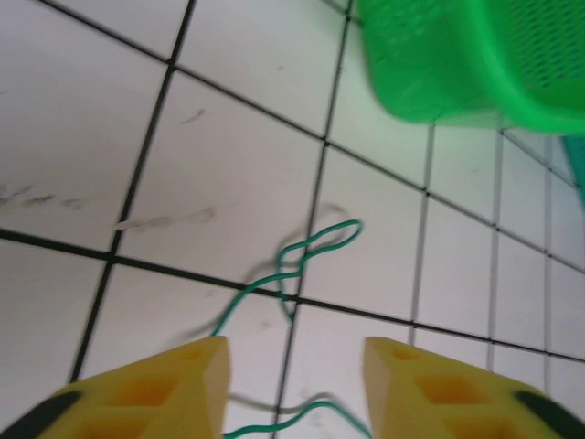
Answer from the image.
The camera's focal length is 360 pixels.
what depth is the point at x=389, y=332 at
I need it in mm. Answer: 241 mm
What distance separates the point at x=178, y=121 from the camera in mm? Answer: 181 mm
The point at x=218, y=368 and the point at x=31, y=277: how much farther off is the second one in mm? Answer: 58 mm
Which is the more distant of the point at x=33, y=375 and the point at x=483, y=321? Answer: the point at x=483, y=321
